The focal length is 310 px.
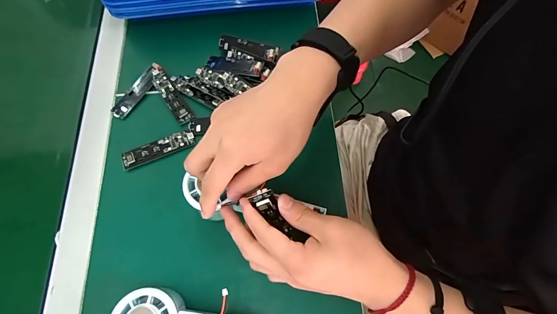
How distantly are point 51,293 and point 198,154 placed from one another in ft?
0.800

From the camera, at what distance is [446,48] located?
58.1 cm

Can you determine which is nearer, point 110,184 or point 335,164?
point 110,184

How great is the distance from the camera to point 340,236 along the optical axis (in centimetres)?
25.9

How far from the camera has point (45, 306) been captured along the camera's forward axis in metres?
0.333

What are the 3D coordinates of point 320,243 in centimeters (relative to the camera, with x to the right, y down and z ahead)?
(3.5, 7.3, 25.8)

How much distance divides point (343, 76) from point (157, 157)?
249 millimetres

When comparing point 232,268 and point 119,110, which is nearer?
point 232,268

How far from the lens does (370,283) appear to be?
25.7 centimetres

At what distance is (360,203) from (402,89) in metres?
0.306

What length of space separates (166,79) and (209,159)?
8.23 inches

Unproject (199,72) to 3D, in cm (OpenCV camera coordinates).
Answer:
(-10.9, -11.6, 42.5)

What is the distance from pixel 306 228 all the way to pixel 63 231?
303 millimetres

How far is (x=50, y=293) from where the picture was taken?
33.9 cm

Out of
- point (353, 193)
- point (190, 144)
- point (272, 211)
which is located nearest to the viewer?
point (272, 211)

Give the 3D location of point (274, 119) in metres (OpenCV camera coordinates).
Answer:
(-0.003, -0.032, 0.261)

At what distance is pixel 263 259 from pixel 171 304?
0.316ft

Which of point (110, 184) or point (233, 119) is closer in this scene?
point (233, 119)

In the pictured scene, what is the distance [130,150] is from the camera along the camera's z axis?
39.0 cm

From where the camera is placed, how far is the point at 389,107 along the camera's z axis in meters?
0.699

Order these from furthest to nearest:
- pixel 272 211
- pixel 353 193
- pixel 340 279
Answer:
1. pixel 353 193
2. pixel 272 211
3. pixel 340 279

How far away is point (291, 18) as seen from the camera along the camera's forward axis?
488 mm

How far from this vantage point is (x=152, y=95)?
1.400 feet
